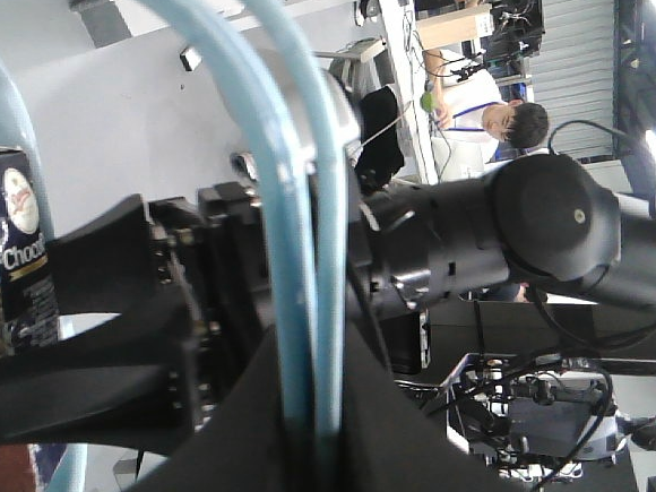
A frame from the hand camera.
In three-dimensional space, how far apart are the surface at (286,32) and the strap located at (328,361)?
Between the surface at (286,32) and the strap located at (328,361), the distance is 2.1 in.
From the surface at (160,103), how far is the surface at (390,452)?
The segment joining the surface at (160,103) and the surface at (390,452) has a length of 79.0 in.
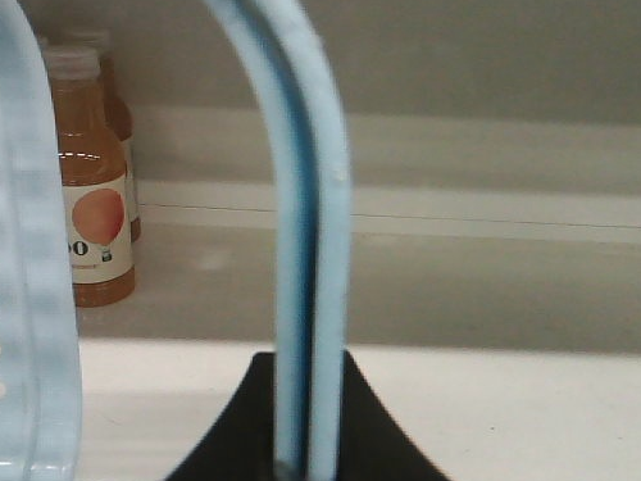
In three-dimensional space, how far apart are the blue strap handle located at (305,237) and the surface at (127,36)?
Between the blue strap handle located at (305,237) and the surface at (127,36), the distance is 20.2 in.
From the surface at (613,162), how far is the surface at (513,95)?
The segment joining the surface at (613,162) and the surface at (513,95) has a length of 4.9 in.
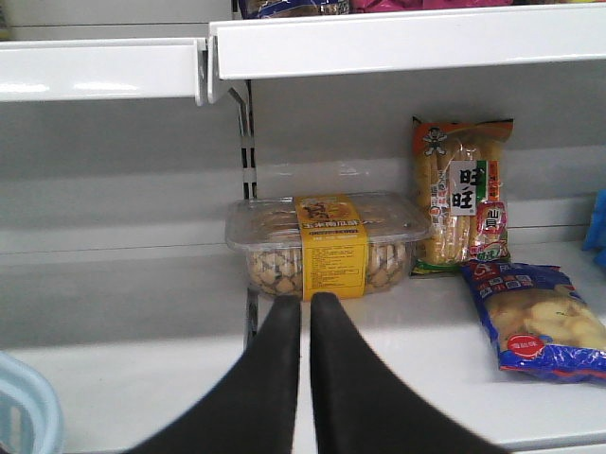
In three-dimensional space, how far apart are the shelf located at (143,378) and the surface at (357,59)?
Between the shelf located at (143,378) and the surface at (357,59), the distance is 14.1 in.
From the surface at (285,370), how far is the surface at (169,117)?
The segment joining the surface at (285,370) and the surface at (169,117) has a length of 22.6 in.
